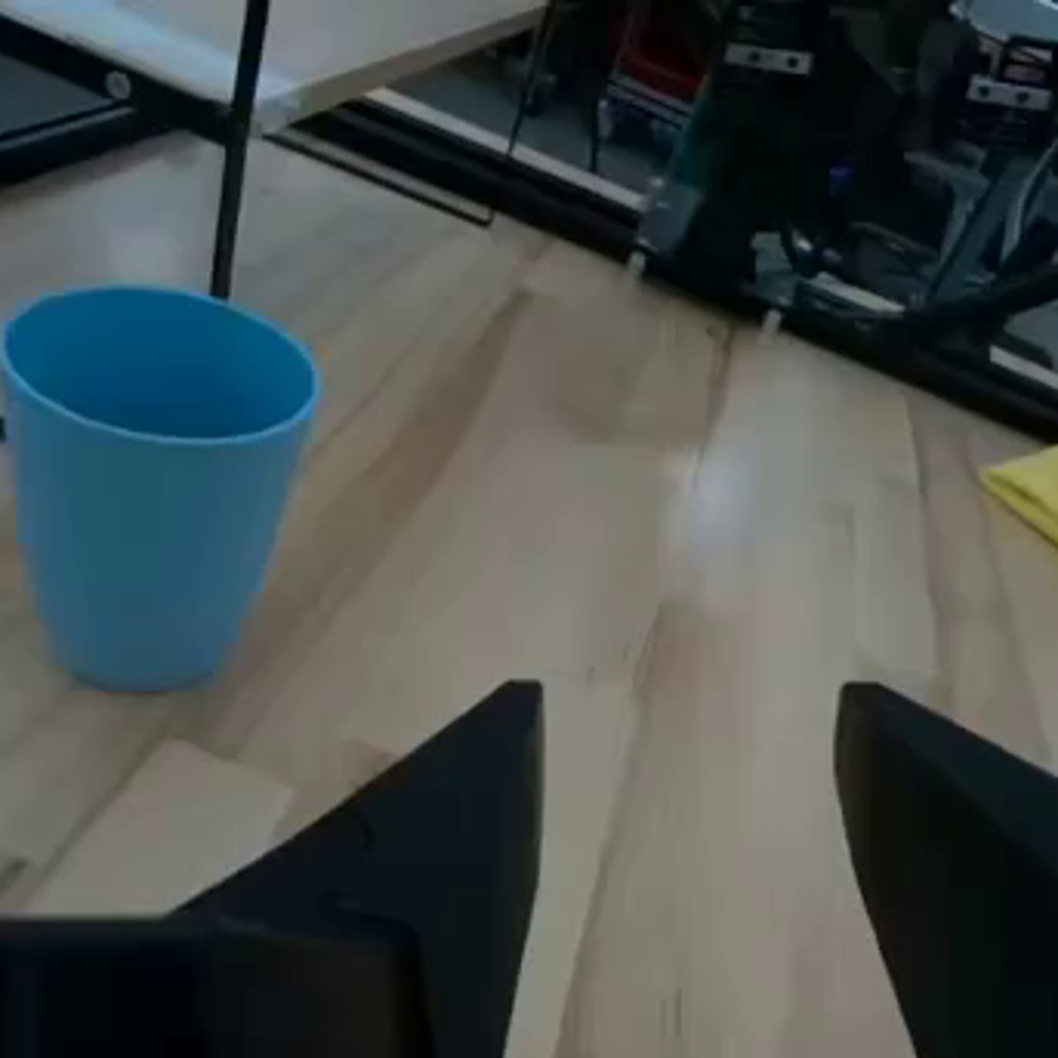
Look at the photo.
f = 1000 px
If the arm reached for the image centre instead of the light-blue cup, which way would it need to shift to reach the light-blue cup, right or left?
Left.
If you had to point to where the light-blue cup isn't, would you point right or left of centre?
Right.
